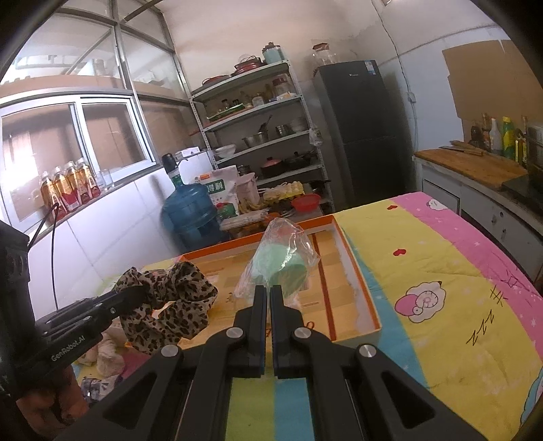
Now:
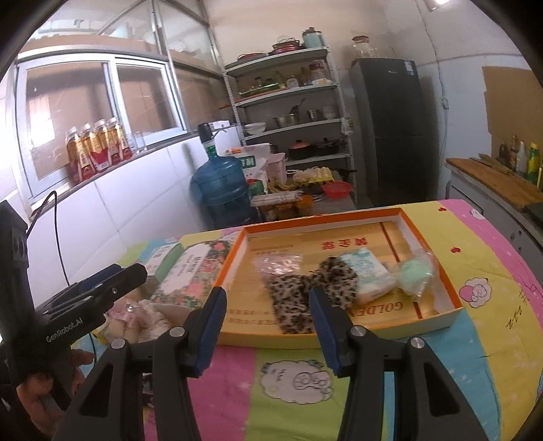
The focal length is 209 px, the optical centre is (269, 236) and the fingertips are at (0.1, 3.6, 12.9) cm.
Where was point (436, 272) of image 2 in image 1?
[359, 285]
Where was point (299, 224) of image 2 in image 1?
[236, 245]
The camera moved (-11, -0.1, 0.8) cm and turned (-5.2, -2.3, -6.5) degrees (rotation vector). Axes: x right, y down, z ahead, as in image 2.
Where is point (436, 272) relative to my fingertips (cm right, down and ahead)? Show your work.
In image 1: (359, 285)
Lens distortion: too large to triangulate
Depth by eye ~ 19.7 cm
Right of the camera ~ 21.0 cm
Down from the camera ~ 4.5 cm
Offset = (right, down, depth) - fingertips = (21.0, 4.5, 19.7) - (0.1, 3.6, 12.9) = (20.9, 0.9, 6.8) cm
Is that point where the fingertips would close? no
